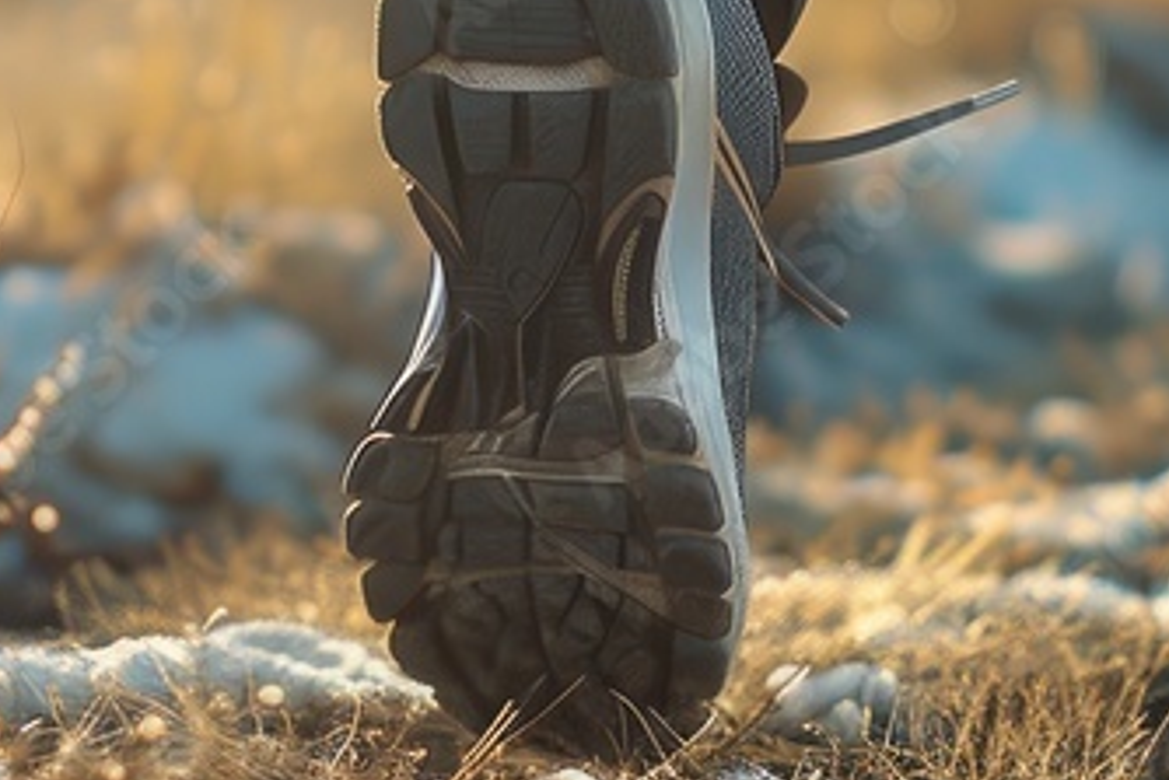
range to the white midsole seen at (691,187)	870 mm
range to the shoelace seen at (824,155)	991 mm
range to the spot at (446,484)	887 mm
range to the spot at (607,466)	874 mm
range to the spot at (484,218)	874 mm
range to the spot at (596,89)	858 mm
